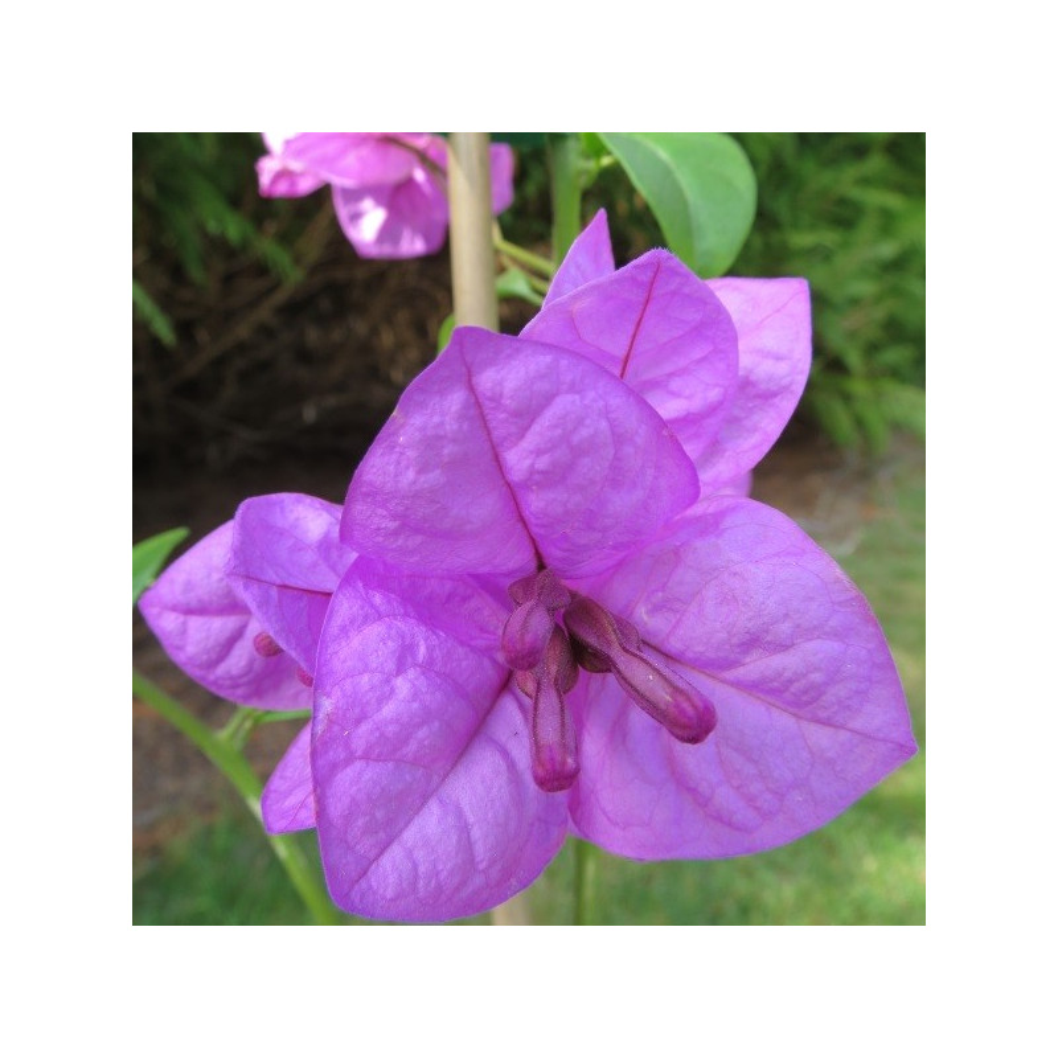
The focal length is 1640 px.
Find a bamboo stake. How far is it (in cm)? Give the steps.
Position in the image: (475, 291)
Edges: (462, 132), (515, 919)
Size in pixels = sqrt((515 - 462)^2 + (919 - 132)^2) = 789 px
Physical size ≈ 8.2 cm
Depth = focal length * physical size / size in pixels = 1640 * 8.2 / 789 = 17.0 cm
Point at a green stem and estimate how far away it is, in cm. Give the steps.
Position in the image: (246, 790)
Edges: (138, 673), (339, 922)
Size in pixels = sqrt((339 - 138)^2 + (922 - 673)^2) = 320 px
Physical size ≈ 3.8 cm
Depth = focal length * physical size / size in pixels = 1640 * 3.8 / 320 = 19.5 cm
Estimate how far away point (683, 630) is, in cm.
15.0
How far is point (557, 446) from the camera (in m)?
0.145
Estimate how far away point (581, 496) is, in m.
0.147
